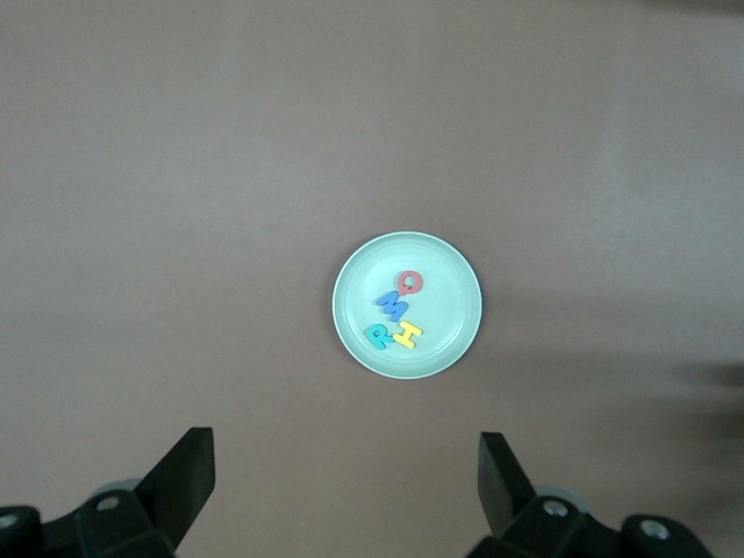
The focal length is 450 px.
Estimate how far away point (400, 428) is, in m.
0.647
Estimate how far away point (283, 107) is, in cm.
61.1
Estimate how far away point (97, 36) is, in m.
0.613
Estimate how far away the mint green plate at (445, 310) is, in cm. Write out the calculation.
True span: about 19.9 cm
Edge pixels: (354, 253), (459, 357)
Apparent span = sqrt((459 - 354)^2 + (357 - 253)^2) = 148 px
Distance = focal length * true span / apparent span = 450 * 19.9 / 148 = 60.5 cm
